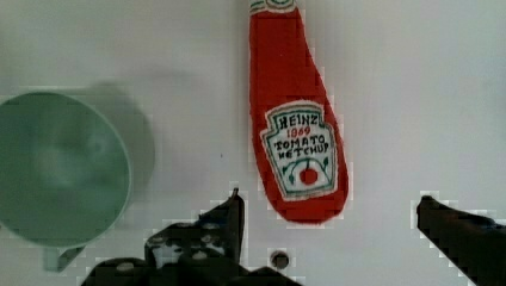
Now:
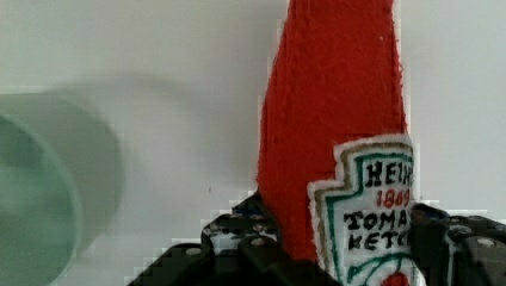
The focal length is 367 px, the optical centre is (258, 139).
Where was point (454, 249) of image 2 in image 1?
on the gripper
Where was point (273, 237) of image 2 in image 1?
on the gripper
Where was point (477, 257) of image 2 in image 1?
on the gripper
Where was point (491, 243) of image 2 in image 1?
on the gripper
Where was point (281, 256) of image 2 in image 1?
on the gripper
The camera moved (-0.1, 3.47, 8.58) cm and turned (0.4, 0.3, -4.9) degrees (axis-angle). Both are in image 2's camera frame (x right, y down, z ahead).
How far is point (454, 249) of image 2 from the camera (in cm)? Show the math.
Same point in image 1: it moves with the camera, so can't triangulate
Estimated depth ≈ 11.5 cm
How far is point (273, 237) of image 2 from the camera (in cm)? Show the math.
Same point in image 1: it moves with the camera, so can't triangulate
Estimated depth ≈ 11.5 cm
